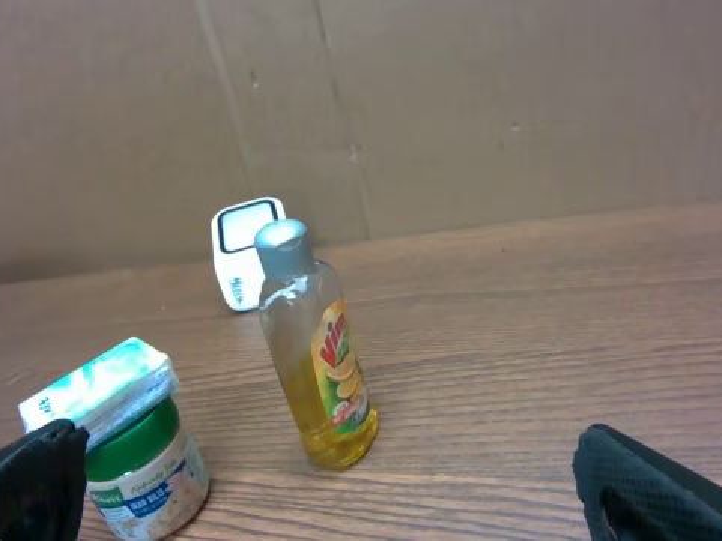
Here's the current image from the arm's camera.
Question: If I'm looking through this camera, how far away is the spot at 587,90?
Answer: ~52.5cm

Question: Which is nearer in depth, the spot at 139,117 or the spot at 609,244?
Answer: the spot at 609,244

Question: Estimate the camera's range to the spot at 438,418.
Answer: ~34.6cm

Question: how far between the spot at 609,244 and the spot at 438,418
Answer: ~29.2cm

